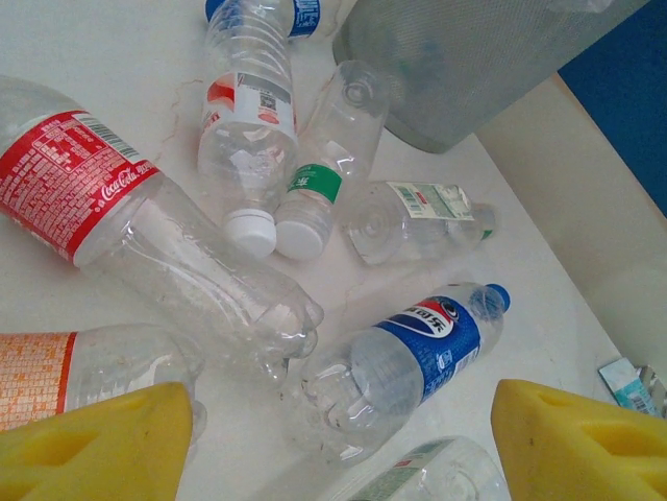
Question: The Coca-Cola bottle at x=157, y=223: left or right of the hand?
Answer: That's left.

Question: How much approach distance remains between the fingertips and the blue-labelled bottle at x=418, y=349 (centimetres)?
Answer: About 13 cm along the axis.

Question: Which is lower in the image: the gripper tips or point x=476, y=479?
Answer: In the image, point x=476, y=479 appears lower than the gripper tips.

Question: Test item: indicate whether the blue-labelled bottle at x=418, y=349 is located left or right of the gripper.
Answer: It's right for the blue-labelled bottle at x=418, y=349.

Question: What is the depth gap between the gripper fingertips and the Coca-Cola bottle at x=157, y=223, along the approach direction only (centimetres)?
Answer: Approx. 11 cm.

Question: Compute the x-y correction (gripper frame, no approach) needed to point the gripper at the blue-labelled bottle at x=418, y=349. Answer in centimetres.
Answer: It's 5 cm to the right and 9 cm down in the gripper's frame.

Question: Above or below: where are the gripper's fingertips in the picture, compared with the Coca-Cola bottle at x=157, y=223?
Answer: In the picture, the gripper's fingertips are below the Coca-Cola bottle at x=157, y=223.

